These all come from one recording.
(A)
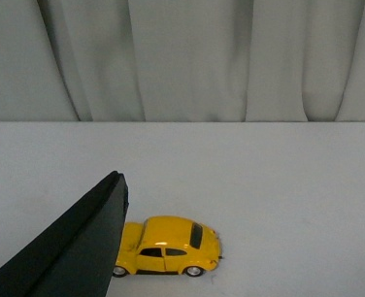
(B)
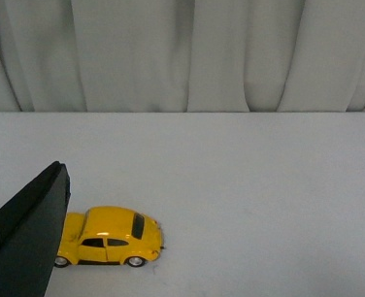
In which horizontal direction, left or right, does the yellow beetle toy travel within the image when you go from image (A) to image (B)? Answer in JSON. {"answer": "left"}
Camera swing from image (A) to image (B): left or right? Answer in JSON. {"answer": "right"}
